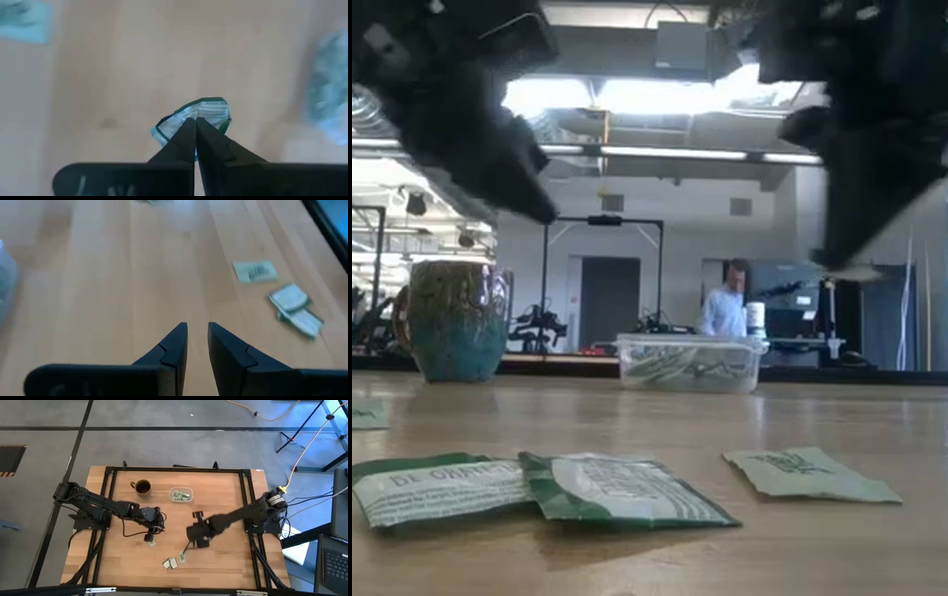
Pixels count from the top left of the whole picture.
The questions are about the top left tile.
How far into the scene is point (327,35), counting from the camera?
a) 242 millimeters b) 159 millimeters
a
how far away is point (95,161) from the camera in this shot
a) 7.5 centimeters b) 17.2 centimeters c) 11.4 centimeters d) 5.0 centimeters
b
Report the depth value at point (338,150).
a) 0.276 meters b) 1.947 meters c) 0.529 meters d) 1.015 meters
a
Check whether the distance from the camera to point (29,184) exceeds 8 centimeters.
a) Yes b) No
a
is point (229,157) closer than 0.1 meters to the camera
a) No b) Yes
b
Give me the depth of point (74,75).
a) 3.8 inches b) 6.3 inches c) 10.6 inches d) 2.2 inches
b
